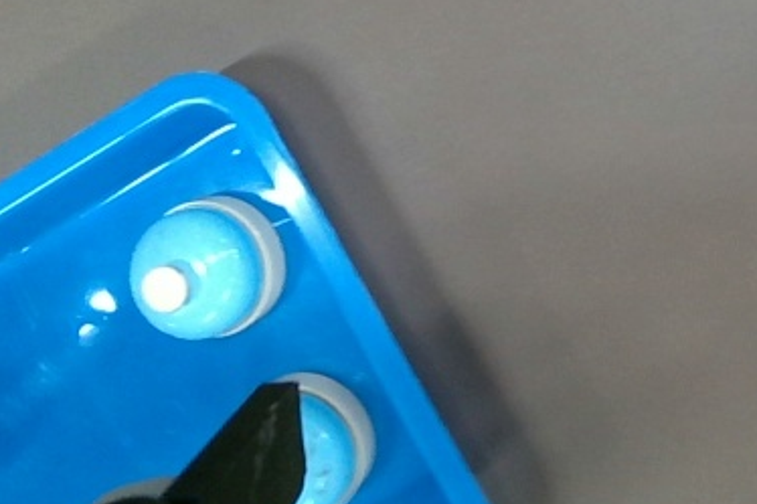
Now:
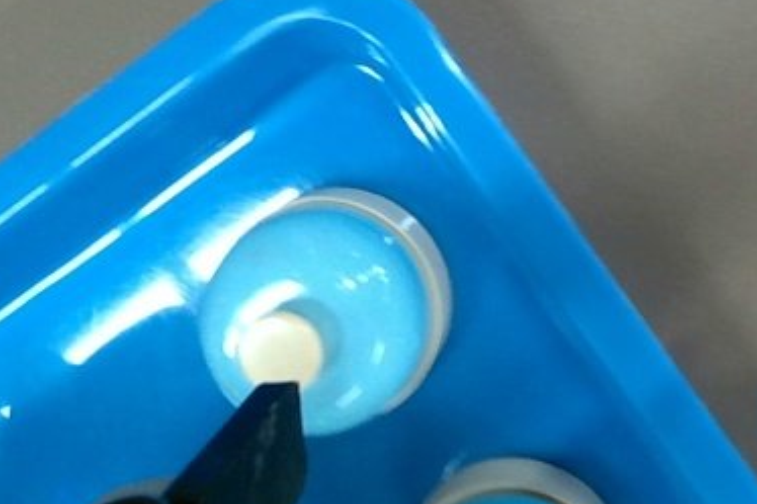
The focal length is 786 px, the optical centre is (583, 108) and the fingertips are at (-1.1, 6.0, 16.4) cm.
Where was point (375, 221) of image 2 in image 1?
[236, 220]
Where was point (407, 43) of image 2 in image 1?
[250, 124]
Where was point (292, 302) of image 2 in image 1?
[175, 262]
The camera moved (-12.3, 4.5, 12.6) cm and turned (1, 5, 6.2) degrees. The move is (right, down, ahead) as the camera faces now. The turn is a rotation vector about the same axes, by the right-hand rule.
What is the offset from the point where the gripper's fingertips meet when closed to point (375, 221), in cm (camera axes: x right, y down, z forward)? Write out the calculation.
Same point in image 1: (236, 220)
Lens distortion: small
Without the rotation = (236, 220) rotated by (-1, -5, -6.2) degrees = (165, 282)
Disparity in x = 165 - 375 = -210 px
Pixels from centre = 165 - 583 = -418 px
Depth = (focal length * move right - pixels from centre * move ahead) / disparity = (786 * (-12.3) - (-418) * 12.6) / (-210) = (-9667.8 - (-5266.8)) / (-210) = -4401 / (-210) = 21.0 cm
Right of the camera = (x - centre x) * depth / focal length = (375 - 583) * 21.0 / 786 = -5.6 cm
Down from the camera = (y - centre y) * depth / focal length = (221 - 108) * 21.0 / 786 = 3.0 cm
Offset = (right, down, depth) - fingertips = (-5.6, 3.0, 21.0) - (-1.1, 6.0, 16.4) = (-4.5, -3.0, 4.6) cm
Would closing now pinch that exact spot? no
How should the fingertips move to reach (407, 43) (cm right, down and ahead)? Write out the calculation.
Same point in image 1: (250, 124)
Lens distortion: small
Without the rotation = (250, 124) rotated by (-1, -5, -6.2) degrees = (170, 180)
Disparity in x = 170 - 407 = -237 px
Pixels from centre = 170 - 583 = -413 px
Depth = (focal length * move right - pixels from centre * move ahead) / disparity = (786 * (-12.3) - (-413) * 12.6) / (-237) = (-9667.8 - (-5203.8)) / (-237) = -4464 / (-237) = 18.8 cm
Right of the camera = (x - centre x) * depth / focal length = (407 - 583) * 18.8 / 786 = -4.2 cm
Down from the camera = (y - centre y) * depth / focal length = (43 - 108) * 18.8 / 786 = -1.6 cm
Offset = (right, down, depth) - fingertips = (-4.2, -1.6, 18.8) - (-1.1, 6.0, 16.4) = (-3.1, -7.6, 2.4) cm
Would closing now pinch that exact spot? no
